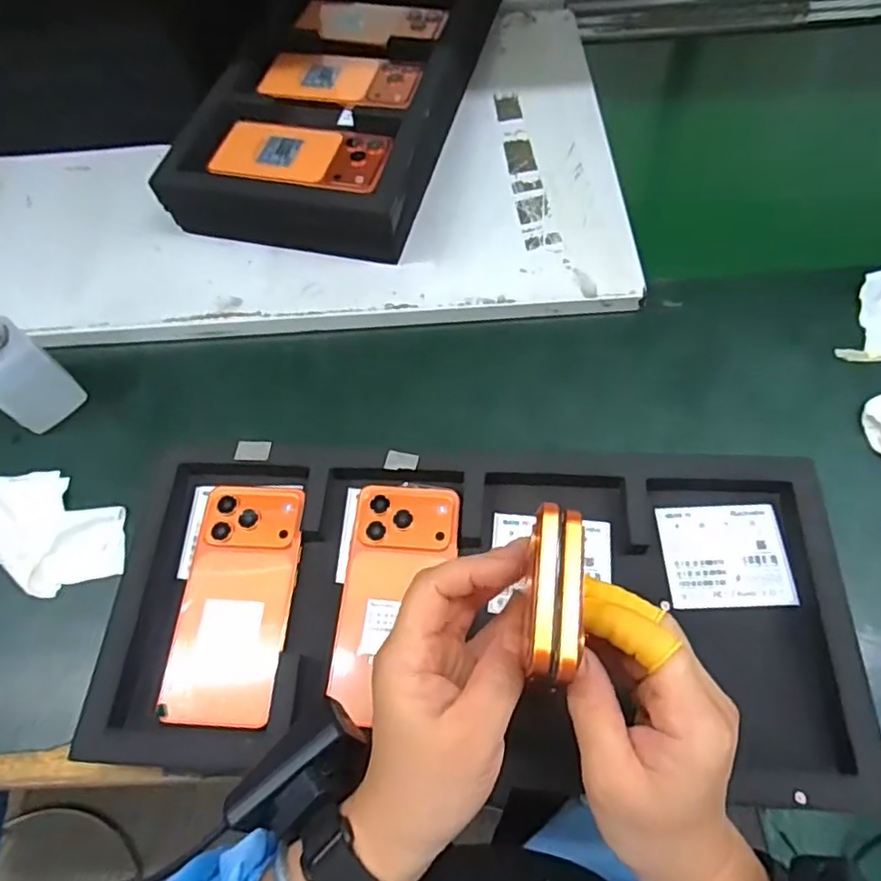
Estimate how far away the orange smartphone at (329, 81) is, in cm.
61.7
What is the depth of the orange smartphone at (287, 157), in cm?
56.2
